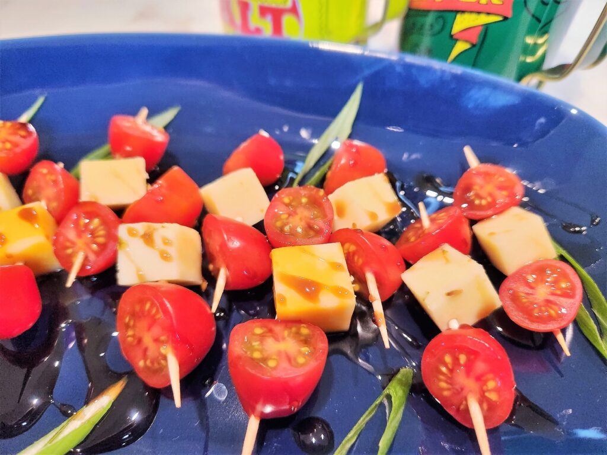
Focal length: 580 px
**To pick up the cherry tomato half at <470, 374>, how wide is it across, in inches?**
1.0 in

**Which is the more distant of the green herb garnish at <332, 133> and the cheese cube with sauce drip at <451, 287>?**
the green herb garnish

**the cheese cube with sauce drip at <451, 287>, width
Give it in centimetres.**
2.0 cm

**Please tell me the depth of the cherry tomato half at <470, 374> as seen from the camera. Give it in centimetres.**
14.1 cm

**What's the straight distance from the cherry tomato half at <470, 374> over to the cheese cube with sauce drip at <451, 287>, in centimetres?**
2.7 cm

